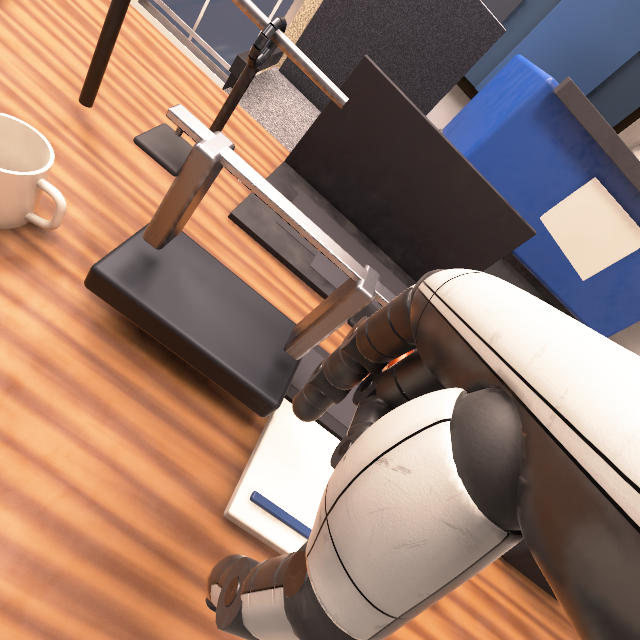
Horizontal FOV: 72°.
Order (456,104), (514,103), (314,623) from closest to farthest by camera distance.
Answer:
1. (314,623)
2. (514,103)
3. (456,104)

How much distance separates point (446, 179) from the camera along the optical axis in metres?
0.916

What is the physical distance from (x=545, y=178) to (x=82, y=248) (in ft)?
3.704

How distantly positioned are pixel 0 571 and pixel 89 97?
617 millimetres

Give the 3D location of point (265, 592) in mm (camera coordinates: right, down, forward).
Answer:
(-17, 86, 140)

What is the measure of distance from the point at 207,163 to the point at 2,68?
1.600 ft

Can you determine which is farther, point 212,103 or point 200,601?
point 212,103

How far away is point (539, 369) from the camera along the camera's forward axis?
9.6cm

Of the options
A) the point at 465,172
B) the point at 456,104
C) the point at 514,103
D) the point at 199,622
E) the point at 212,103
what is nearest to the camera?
the point at 199,622

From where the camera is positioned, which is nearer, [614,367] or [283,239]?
[614,367]

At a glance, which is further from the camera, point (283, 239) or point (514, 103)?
point (514, 103)

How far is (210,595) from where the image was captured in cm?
18.2

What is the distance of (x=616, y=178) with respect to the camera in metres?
1.141

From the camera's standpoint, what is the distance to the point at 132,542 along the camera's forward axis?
17.10 inches

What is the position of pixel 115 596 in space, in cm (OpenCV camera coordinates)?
(-18.7, 25.2, 40.4)

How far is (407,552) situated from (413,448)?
0.023 m

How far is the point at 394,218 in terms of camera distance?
99.8 cm

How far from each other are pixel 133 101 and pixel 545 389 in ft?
2.939

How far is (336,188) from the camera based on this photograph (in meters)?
0.993

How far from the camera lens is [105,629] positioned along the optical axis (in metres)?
0.387

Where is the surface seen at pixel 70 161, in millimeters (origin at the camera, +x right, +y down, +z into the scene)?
(-357, -227, 633)

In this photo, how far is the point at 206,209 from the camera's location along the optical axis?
0.763 meters

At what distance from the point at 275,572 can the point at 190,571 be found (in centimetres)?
37.8
